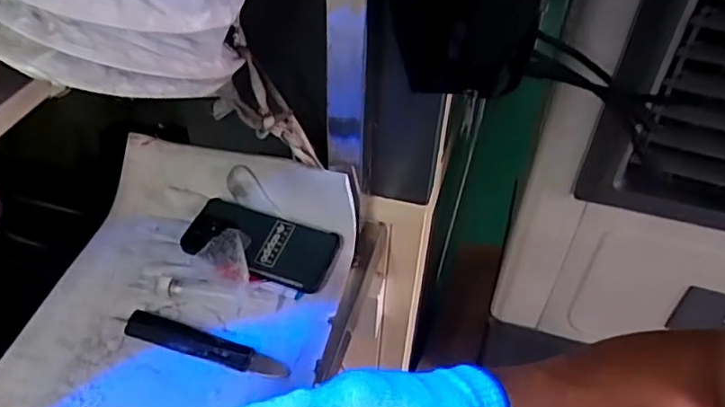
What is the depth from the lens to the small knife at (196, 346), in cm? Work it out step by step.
Edges: (127, 321), (288, 372)
True size across the view ≈ 16.4 cm
Size in pixels = sqrt((288 - 127)^2 + (372 - 321)^2) = 169 px
Focal length ≈ 610 px
Depth = focal length * true size / size in pixels = 610 * 16.4 / 169 = 59.2 cm
